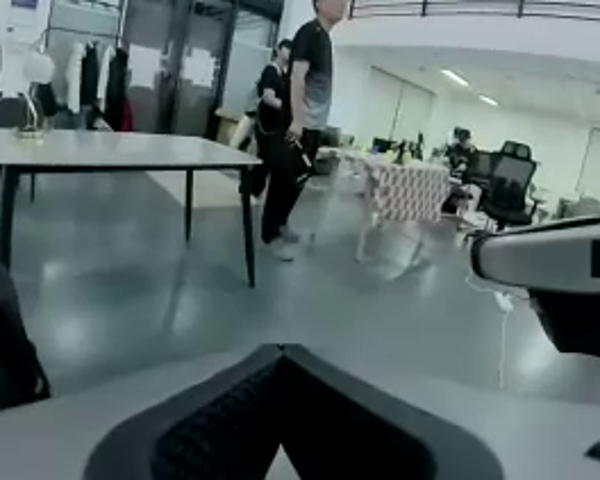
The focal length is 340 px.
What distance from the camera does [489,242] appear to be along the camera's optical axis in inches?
6.97

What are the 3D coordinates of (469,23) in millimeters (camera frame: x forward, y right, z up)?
(4007, 2490, 2971)

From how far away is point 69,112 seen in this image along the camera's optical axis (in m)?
3.37

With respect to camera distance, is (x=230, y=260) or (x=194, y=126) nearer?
(x=230, y=260)

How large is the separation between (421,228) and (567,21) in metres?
3.26

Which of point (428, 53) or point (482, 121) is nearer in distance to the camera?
point (428, 53)

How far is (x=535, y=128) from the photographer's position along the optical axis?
5306mm

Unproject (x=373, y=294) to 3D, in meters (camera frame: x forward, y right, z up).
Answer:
(2.132, 0.456, -0.342)

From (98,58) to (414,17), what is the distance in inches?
182.62

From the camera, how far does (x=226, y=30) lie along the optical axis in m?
4.48

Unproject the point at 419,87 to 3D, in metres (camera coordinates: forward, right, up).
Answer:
(5.944, 2.333, 2.842)

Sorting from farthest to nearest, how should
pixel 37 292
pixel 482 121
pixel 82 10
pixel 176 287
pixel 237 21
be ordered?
1. pixel 482 121
2. pixel 237 21
3. pixel 82 10
4. pixel 176 287
5. pixel 37 292

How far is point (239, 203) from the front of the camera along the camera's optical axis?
10.838 feet

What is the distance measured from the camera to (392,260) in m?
2.72

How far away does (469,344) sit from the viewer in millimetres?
1779

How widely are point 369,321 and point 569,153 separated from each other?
221.31 inches

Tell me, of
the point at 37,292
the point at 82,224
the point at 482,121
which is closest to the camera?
the point at 37,292

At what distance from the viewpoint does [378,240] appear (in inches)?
122.65

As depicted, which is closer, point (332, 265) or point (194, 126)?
point (332, 265)

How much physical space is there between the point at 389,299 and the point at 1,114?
9.150ft

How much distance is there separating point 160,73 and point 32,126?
364.2cm

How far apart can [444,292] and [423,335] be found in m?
0.65

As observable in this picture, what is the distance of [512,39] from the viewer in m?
3.67
